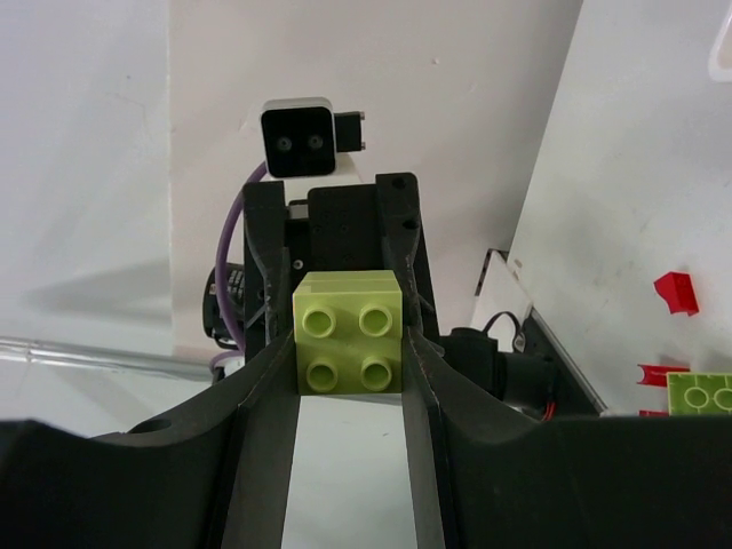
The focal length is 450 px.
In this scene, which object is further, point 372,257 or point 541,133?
point 541,133

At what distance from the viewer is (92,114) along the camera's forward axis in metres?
0.722

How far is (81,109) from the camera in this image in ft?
2.359

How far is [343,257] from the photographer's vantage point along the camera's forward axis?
0.238 m

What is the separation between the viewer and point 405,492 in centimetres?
110.5

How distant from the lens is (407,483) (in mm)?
1092

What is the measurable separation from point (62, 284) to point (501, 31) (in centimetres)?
87.8

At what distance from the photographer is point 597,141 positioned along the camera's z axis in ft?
1.606

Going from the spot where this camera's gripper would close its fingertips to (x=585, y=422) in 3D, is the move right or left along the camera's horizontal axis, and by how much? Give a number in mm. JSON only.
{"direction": "right", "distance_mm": 22}

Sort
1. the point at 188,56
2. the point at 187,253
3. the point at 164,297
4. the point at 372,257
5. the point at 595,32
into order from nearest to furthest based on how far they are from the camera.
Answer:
the point at 372,257
the point at 595,32
the point at 188,56
the point at 187,253
the point at 164,297

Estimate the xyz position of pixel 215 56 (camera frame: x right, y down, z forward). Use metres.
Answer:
(-0.218, -0.316, 0.640)

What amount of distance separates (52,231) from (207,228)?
0.308 meters

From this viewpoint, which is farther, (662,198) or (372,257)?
(662,198)

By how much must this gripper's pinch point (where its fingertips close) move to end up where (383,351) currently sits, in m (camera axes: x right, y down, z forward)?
(0.010, 0.002, -0.016)

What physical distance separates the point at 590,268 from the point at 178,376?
2.386 ft

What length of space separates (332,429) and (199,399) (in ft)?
3.201

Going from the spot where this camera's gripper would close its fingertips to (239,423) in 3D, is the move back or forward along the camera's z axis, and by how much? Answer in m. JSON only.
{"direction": "back", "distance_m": 0.074}

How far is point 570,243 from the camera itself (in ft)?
1.716

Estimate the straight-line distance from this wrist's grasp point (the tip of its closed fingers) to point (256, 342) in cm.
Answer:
8.7

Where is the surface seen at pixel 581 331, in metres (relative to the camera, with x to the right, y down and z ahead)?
(0.225, 0.056, 0.474)

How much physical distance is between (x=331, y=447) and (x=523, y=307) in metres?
0.617

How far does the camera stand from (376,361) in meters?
0.130

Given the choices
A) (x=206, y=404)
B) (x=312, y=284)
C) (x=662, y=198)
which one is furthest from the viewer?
(x=662, y=198)

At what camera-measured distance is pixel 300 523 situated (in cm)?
113.6

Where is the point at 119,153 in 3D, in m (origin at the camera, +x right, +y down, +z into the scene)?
(-0.416, -0.208, 0.749)

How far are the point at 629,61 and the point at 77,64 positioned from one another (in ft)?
2.501

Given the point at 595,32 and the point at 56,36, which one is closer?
the point at 595,32
